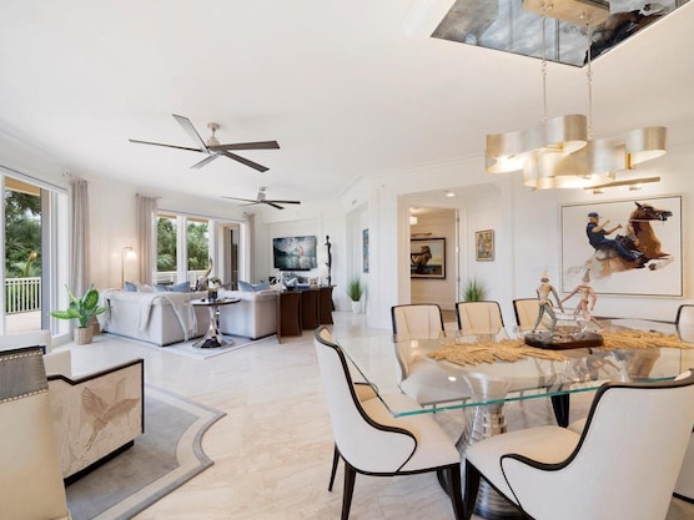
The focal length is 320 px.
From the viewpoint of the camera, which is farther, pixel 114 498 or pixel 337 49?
pixel 337 49

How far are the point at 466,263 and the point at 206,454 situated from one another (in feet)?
18.0

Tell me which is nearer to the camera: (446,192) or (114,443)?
(114,443)

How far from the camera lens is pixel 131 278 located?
6263 mm

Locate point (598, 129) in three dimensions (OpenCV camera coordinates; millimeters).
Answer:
(2995, -1561, 3903)

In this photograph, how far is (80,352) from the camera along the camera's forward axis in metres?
4.53

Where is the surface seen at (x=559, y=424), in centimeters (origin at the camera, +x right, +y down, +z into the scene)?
(157, 122, 239)

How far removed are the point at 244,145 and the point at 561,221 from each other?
4.06 meters

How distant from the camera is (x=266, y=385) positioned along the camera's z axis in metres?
3.28

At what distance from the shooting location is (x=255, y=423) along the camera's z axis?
99.6 inches

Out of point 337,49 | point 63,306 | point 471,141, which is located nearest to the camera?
point 337,49

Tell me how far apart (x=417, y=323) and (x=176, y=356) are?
3.37m

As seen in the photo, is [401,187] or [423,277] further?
[423,277]

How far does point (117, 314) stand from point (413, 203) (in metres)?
5.44

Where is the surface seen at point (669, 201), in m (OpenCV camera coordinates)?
(3.67, -0.67, 3.73)

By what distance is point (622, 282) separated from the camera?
3.98 metres

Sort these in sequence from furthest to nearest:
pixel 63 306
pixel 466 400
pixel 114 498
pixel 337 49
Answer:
pixel 63 306, pixel 337 49, pixel 114 498, pixel 466 400

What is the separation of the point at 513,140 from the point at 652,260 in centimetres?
346

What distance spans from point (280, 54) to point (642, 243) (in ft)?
14.6

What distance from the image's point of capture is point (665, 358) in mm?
1834

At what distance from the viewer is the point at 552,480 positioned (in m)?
1.11

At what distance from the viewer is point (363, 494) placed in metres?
1.79

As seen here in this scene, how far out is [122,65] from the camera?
244 centimetres
